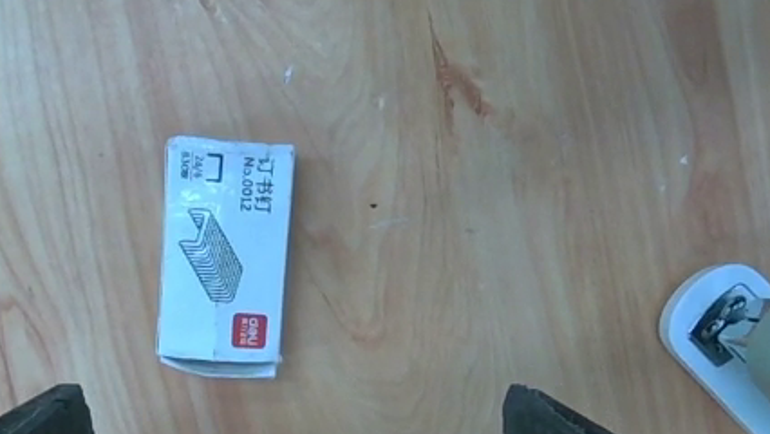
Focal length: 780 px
Q1. What's the along-axis gap between the gripper tips and the small white box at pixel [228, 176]?
a: 0.090m
b: 0.064m
c: 0.046m
d: 0.126m
A1. b

Q2. Is the gripper to the left of the small white box in the image?
a: Yes
b: No
A2. b

